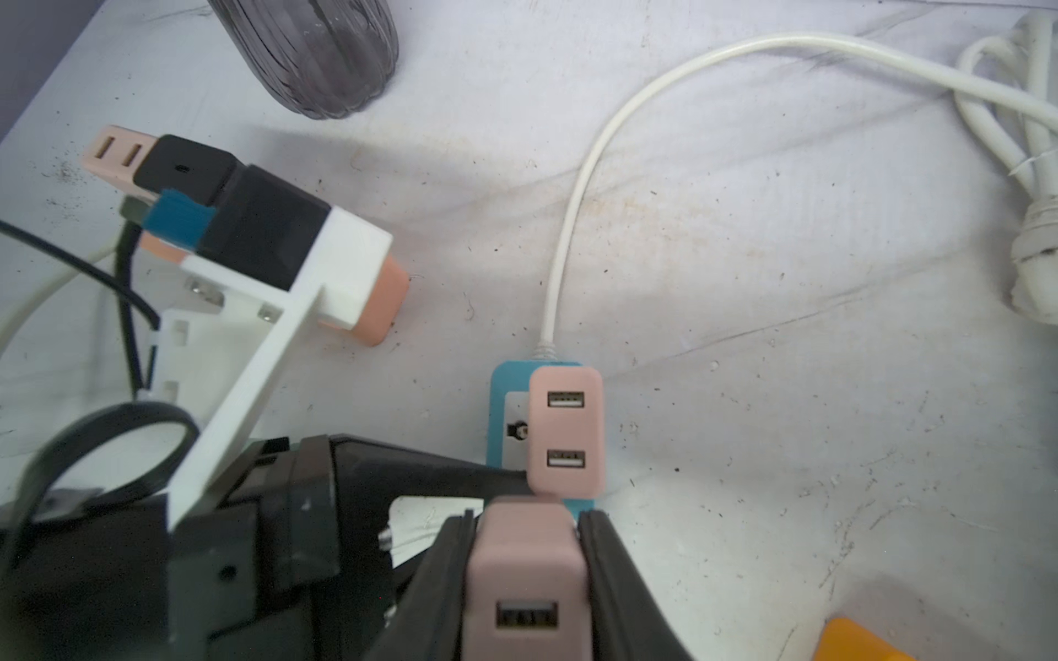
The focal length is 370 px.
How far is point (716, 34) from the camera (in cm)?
26.2
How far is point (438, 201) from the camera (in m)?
0.245
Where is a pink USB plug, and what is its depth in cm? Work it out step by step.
Position in the image: (567, 439)
Edges: (528, 431), (603, 432)
Apparent size = sqrt((603 - 528)^2 + (432 - 431)^2) = 75 px
Real size: about 2.5 cm
Depth = focal length * real size / apparent size = 370 * 2.5 / 75 = 12.3 cm
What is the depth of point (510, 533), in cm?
8.1
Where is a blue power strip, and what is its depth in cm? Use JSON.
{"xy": [512, 375], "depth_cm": 17.7}
